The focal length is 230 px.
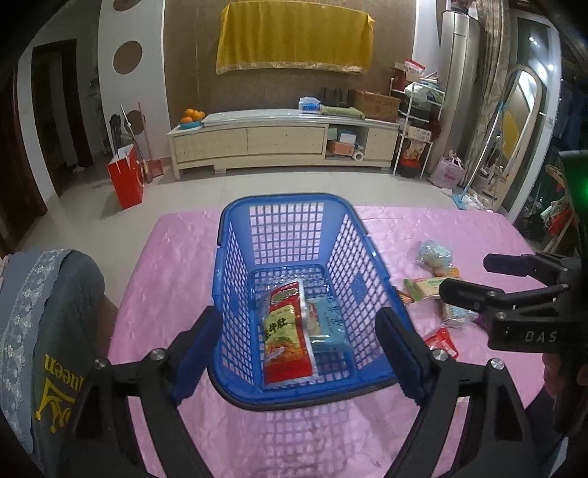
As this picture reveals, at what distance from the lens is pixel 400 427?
0.633 feet

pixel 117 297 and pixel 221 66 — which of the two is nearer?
pixel 117 297

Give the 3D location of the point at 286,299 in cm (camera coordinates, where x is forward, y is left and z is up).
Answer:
(28.7, 1.4, -6.9)

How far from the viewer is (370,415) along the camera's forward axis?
0.211 meters

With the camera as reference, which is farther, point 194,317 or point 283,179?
point 283,179

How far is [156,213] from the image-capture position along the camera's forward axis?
46.66 inches

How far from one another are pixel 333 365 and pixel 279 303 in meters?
0.111

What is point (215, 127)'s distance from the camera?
127.3 cm

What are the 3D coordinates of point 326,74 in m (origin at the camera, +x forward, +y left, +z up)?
(1.378, -0.234, 1.347)

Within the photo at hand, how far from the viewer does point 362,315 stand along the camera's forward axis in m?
0.258

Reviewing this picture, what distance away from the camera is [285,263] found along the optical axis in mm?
381

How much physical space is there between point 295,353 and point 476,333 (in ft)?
1.075

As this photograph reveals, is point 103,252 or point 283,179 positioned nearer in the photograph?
point 103,252

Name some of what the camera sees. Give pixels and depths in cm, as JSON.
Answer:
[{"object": "red snack packet", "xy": [286, 335], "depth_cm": 25.2}, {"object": "pink table cover", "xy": [176, 257], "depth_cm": 38.3}, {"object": "red bag", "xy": [125, 179], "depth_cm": 109.7}, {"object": "light blue packet", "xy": [330, 327], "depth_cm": 27.0}, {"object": "low cabinet", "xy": [283, 143], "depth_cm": 144.1}, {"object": "blue plastic basket", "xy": [235, 293], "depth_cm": 26.4}]

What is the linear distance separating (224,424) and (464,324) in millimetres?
403

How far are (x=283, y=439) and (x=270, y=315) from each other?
0.164 metres

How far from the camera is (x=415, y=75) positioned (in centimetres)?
119.9

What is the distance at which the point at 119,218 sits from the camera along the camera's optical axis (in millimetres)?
1146
